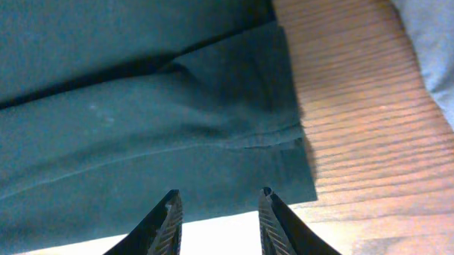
Q1. To get the grey garment near column 426, row 5 out of the picture by the longest sideways route, do I slide it left or right?
A1. left

Q2. Suppose someone pokes the grey garment near column 426, row 5 so it slides right in the picture; does it go away from the centre or toward the centre of the frame?
A2. away from the centre

